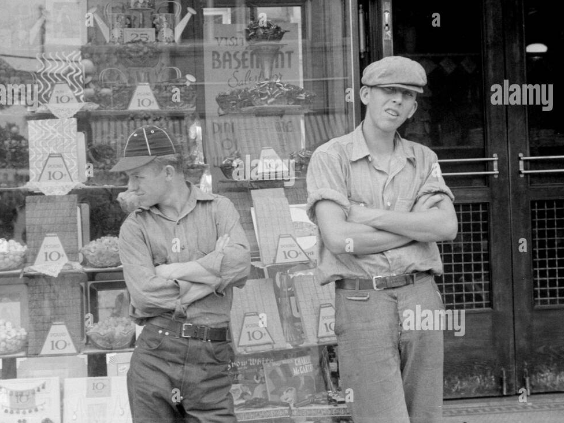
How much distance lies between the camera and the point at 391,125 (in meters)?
3.45

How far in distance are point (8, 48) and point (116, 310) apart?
1562 mm

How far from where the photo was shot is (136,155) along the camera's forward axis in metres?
3.45

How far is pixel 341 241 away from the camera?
10.9 feet

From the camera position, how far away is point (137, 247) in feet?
11.3

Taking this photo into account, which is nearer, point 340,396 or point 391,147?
point 391,147

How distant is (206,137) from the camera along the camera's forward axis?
15.2 feet

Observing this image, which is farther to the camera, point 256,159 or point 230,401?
point 256,159

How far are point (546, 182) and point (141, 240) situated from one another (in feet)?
9.49

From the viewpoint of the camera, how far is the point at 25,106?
451 centimetres

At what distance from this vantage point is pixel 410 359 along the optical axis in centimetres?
333

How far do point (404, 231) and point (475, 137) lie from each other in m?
2.06

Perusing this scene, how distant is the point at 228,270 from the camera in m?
3.44

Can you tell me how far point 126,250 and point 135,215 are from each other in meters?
0.16

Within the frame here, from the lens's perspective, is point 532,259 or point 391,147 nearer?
point 391,147

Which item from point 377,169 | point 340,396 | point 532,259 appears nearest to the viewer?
point 377,169

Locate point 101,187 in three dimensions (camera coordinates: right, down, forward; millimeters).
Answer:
(-986, -131, 4509)

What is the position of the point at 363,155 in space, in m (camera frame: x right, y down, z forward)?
(0.34, -0.23, 3.47)

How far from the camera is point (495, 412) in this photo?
4.98 meters

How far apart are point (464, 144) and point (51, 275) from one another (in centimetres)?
261

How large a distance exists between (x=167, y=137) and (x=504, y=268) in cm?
264

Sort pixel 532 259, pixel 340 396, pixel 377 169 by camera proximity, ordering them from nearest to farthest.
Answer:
pixel 377 169
pixel 340 396
pixel 532 259

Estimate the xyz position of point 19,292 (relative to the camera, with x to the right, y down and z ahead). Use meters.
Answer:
(-1.44, 0.44, 4.52)
